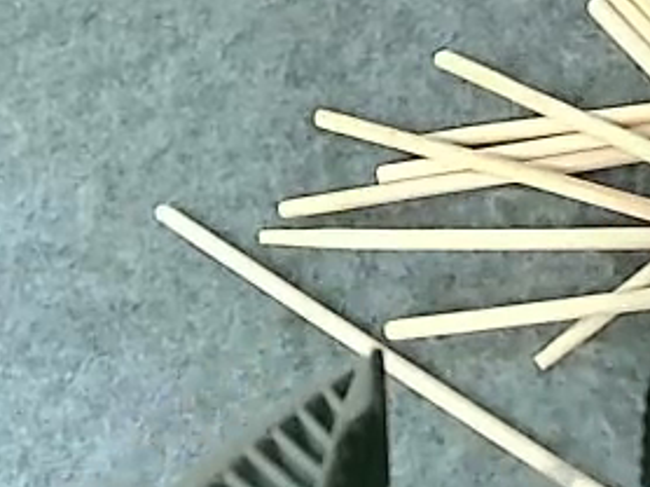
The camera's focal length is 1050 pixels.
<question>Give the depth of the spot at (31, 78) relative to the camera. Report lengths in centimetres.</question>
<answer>approximately 36.9 cm</answer>
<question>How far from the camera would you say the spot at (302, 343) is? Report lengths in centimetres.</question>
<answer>approximately 30.9 cm</answer>
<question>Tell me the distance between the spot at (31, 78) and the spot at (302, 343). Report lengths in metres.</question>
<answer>approximately 0.138 m</answer>
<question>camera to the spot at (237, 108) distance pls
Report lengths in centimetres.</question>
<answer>approximately 33.5 cm</answer>
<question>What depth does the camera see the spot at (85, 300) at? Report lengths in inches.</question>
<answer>approximately 13.4 in</answer>
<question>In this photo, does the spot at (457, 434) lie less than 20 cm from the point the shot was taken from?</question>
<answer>no</answer>
